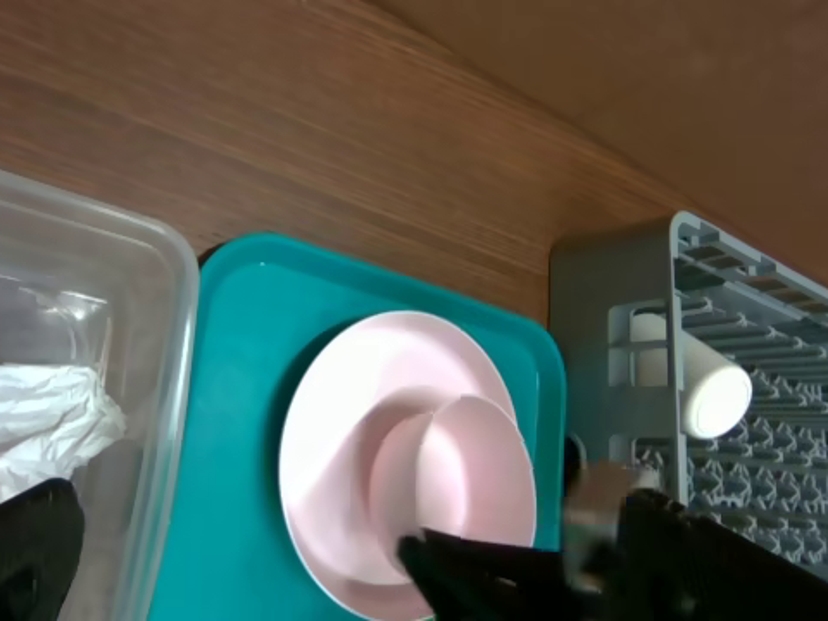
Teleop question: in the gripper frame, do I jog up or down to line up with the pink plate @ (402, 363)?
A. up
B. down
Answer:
B.
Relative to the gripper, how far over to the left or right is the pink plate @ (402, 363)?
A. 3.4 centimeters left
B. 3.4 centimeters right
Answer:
B.
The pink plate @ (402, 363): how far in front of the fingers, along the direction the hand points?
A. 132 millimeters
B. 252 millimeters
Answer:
B.
